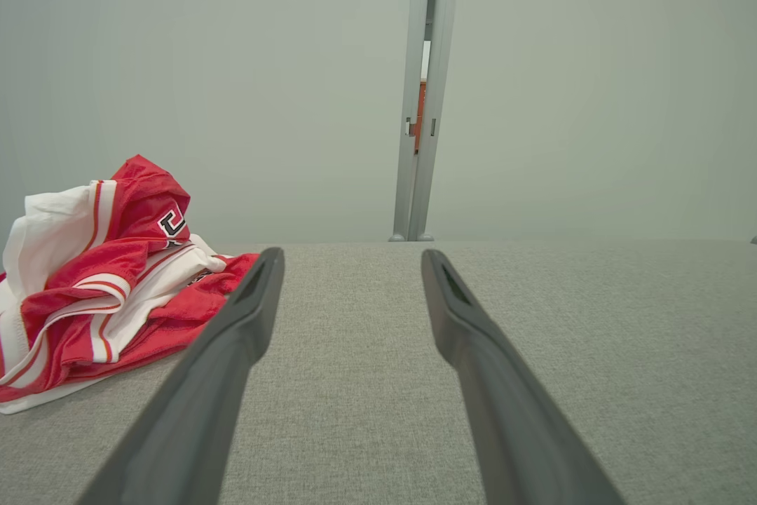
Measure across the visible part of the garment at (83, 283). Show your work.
True size ≈ 14.8 cm
Edge pixels: (48, 193), (117, 371)
Size in pixels = √((117 - 48)² + (371 - 193)²) = 191 px
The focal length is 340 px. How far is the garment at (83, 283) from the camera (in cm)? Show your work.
Depth = focal length × true size / size in pixels = 340 × 14.8 / 191 = 26.3 cm
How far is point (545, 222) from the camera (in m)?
0.793
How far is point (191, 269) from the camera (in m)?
0.325
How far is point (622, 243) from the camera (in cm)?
49.5
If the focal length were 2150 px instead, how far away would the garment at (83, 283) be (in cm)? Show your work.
Depth = focal length × true size / size in pixels = 2150 × 14.8 / 191 = 166.6 cm
